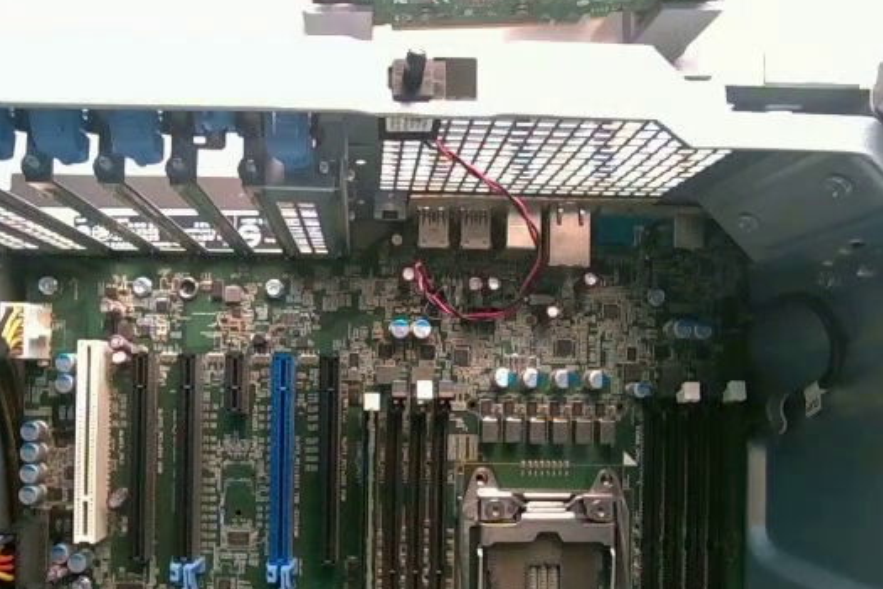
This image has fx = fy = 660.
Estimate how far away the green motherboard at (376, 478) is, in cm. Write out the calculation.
True size ≈ 31.2 cm
Endpoints: (48, 508), (743, 446)
Size in pixels = √((743 − 48)² + (508 − 446)²) = 698 px
Distance = focal length × true size / size in pixels = 660 × 31.2 / 698 = 29.5 cm
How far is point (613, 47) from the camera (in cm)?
14.5
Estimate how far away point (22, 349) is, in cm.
26.9
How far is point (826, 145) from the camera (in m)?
0.16
